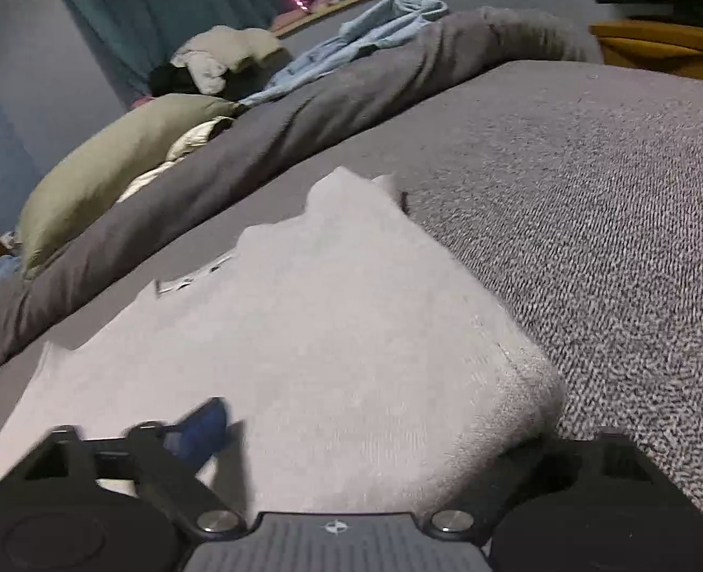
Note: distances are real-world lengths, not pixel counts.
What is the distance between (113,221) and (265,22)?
2.320 m

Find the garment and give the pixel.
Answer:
[333, 353]

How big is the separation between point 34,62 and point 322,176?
105.29 inches

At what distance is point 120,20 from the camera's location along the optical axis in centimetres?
189.2

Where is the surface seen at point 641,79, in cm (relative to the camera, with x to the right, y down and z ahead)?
(29.9, -21.7, 29.1)

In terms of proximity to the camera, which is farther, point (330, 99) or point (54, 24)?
point (54, 24)

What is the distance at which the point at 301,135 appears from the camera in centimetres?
60.3

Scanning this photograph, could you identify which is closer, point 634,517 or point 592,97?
point 634,517

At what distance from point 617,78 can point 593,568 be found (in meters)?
0.457

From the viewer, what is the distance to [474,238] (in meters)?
0.238

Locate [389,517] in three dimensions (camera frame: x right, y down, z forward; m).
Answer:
(0.007, 0.039, 0.060)

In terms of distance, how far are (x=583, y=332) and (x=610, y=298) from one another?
0.075 feet

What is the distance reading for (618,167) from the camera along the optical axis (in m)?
0.213

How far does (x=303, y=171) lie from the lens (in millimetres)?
555

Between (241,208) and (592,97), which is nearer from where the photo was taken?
(592,97)

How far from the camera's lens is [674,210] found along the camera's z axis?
0.160 m

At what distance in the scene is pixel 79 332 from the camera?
55.8 centimetres

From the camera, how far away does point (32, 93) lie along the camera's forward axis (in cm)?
177.1
